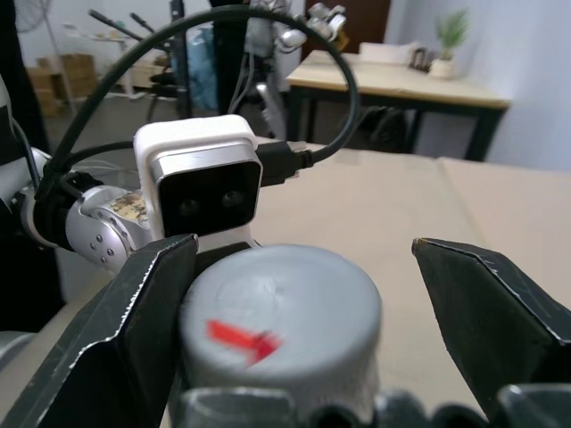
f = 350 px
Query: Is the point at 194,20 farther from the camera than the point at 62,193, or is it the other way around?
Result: point at 62,193
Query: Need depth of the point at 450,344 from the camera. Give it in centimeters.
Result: 8.2
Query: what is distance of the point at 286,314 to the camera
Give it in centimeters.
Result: 7.8
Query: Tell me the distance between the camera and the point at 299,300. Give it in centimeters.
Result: 8.1
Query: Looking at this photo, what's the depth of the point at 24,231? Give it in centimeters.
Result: 28.3
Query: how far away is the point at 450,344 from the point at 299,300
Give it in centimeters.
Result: 3.7
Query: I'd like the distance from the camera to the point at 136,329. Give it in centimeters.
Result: 6.0
